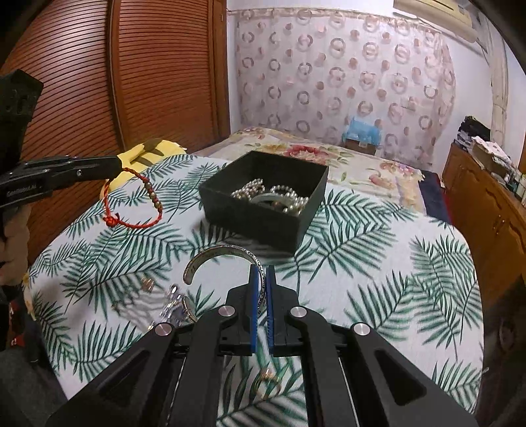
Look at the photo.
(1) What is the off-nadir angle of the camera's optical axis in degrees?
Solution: 51
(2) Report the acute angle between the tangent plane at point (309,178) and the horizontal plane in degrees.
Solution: 79
